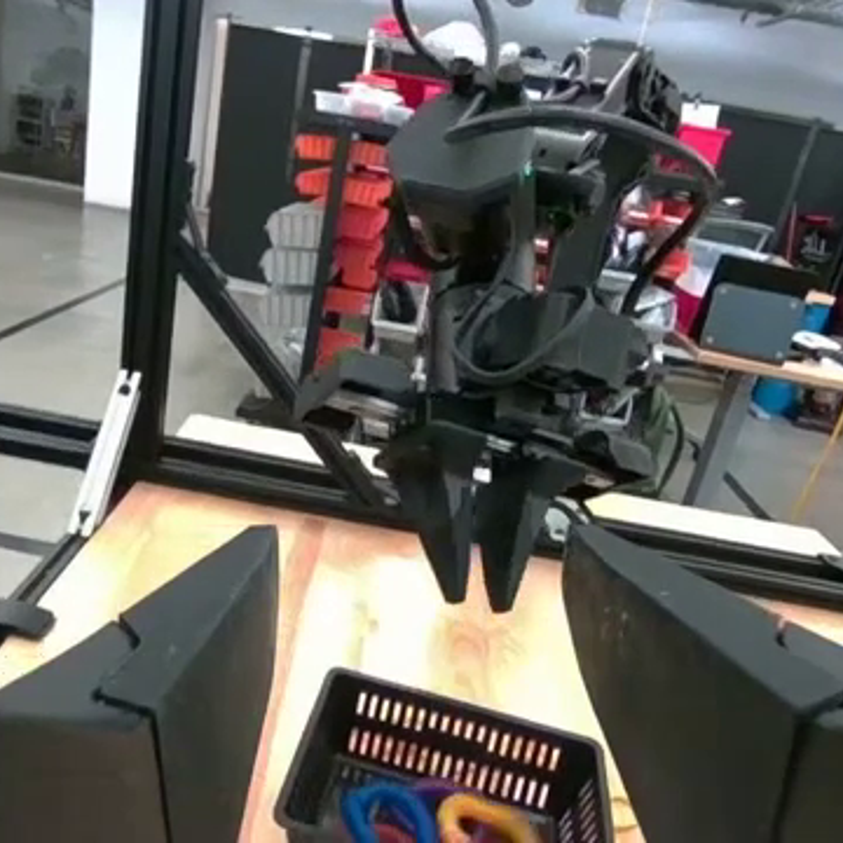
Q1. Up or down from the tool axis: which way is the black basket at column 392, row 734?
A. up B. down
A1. B.

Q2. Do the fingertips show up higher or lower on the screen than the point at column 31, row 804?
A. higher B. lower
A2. A.

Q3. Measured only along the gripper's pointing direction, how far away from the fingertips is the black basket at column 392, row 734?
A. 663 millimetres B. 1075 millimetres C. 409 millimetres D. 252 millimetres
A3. D.

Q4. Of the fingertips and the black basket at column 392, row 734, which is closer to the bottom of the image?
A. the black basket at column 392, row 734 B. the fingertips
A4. A.

